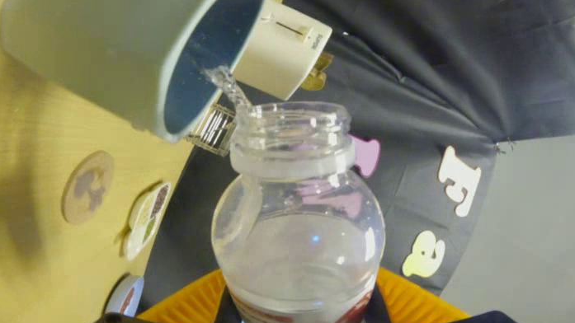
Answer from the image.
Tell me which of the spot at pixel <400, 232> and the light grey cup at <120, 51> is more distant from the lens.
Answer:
the spot at pixel <400, 232>
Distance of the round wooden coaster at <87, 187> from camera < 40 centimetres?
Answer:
yes
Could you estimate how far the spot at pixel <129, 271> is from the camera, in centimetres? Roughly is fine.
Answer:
approximately 44 centimetres
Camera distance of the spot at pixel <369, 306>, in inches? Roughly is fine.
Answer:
approximately 4 inches
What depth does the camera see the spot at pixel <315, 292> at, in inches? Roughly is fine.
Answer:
approximately 3 inches
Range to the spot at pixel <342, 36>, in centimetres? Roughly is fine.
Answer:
approximately 94 centimetres
